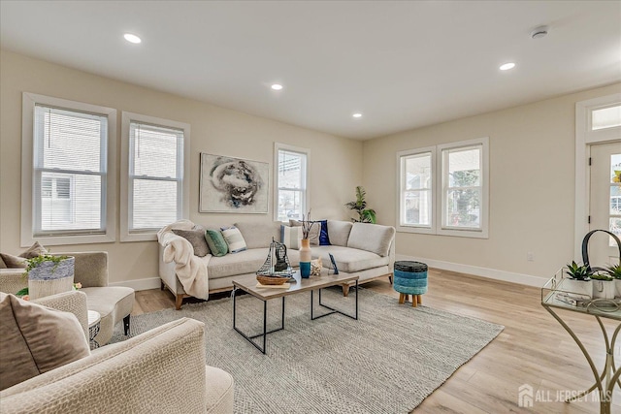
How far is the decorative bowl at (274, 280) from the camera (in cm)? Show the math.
Edges: (256, 278), (288, 280)
Actual size ≈ 26.4 cm
Size in pixels = √((288 − 256)² + (280 − 278)²) = 32 px
Focal length ≈ 280 px
Distance from the camera = focal length × actual size / size in pixels = 280 × 26.4 / 32 = 231.0 cm
